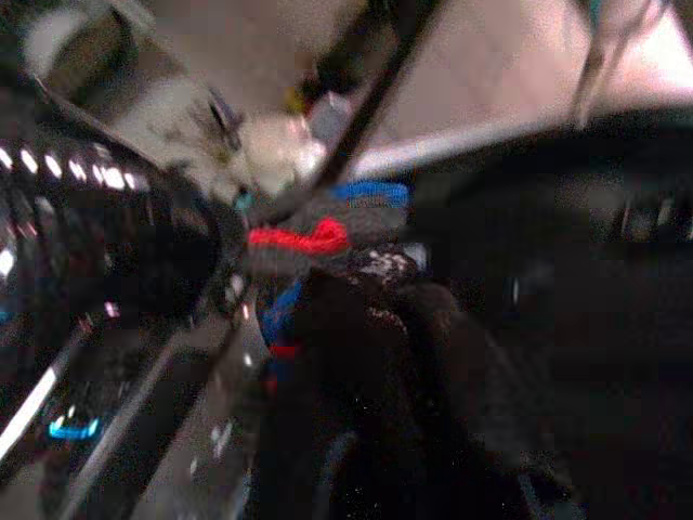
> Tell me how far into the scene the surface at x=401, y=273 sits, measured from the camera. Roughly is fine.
about 8 centimeters
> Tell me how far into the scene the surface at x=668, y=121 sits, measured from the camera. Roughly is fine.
about 21 centimeters
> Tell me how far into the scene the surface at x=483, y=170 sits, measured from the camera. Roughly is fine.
about 28 centimeters
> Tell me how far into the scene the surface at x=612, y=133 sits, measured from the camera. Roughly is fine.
about 23 centimeters
